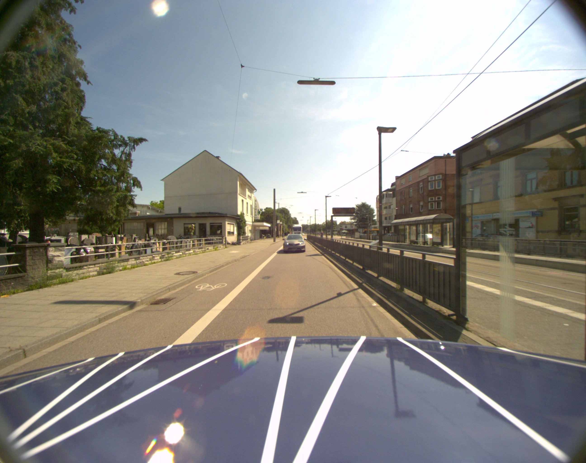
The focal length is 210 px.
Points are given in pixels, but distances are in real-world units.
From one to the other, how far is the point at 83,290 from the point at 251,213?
33.0 m

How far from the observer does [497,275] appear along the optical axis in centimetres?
816

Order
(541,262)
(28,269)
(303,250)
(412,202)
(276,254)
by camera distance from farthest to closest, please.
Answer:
(412,202) > (303,250) > (276,254) > (541,262) > (28,269)

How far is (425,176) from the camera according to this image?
1481 inches

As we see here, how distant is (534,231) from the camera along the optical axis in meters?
20.3

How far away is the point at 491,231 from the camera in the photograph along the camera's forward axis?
2565 cm

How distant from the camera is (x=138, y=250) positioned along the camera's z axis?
10659mm

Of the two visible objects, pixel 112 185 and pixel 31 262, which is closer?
pixel 31 262

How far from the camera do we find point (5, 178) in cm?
712

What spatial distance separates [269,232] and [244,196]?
2545cm

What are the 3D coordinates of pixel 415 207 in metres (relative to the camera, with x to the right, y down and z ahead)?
(24.15, -5.26, 40.98)

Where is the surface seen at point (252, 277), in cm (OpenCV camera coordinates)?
(-158, 166, 781)

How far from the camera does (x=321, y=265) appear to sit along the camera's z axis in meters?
9.91

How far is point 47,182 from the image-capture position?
884 centimetres

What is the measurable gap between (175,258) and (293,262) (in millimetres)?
6413

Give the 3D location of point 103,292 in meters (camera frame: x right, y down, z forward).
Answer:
(-5.22, 1.60, 5.63)

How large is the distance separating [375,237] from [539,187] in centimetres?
1951

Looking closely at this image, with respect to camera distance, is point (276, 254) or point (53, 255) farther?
point (276, 254)

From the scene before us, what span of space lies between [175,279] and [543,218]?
30.7 metres

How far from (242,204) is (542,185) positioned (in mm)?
33836

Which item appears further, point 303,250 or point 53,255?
point 303,250

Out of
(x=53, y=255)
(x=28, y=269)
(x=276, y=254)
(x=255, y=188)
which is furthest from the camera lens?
(x=255, y=188)

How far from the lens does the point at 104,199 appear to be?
9536 millimetres
